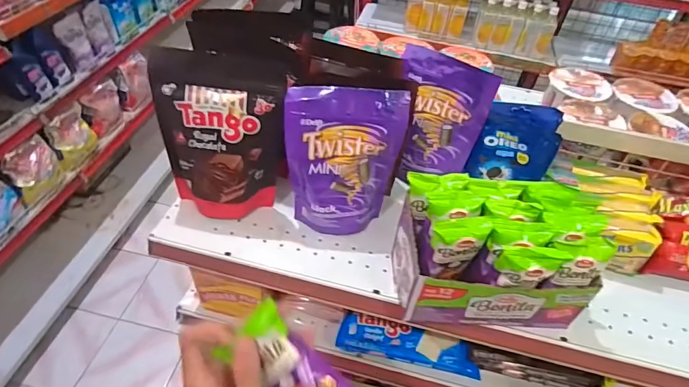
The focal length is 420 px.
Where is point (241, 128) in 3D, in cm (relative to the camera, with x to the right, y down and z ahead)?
(-13.1, -8.3, 53.6)

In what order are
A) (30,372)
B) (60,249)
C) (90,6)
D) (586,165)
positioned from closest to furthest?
(586,165) < (30,372) < (90,6) < (60,249)

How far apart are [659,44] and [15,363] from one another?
97.20 inches

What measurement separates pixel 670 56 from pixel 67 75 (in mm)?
2175

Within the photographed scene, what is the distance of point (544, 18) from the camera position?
5.292 ft

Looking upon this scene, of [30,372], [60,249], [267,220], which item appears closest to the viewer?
[267,220]

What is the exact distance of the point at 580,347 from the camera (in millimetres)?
528

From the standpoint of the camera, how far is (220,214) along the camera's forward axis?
0.599m

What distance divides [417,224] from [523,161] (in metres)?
0.223

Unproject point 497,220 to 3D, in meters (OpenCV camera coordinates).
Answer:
(0.165, 0.029, 0.451)

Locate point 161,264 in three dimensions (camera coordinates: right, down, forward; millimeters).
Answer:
(-750, 291, 1717)

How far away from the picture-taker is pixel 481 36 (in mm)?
1637

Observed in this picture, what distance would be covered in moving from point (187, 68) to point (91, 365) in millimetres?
1352

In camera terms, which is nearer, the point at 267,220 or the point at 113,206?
the point at 267,220

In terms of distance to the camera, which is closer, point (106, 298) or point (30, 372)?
point (30, 372)

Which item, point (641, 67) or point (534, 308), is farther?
point (641, 67)

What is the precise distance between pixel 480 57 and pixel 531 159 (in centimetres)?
28.6

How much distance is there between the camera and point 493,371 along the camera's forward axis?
0.678 meters

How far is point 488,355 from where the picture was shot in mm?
674

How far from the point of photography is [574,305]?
19.11 inches

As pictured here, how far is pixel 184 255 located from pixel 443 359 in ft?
1.393

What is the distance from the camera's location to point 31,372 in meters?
1.354

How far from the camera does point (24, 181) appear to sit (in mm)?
1317
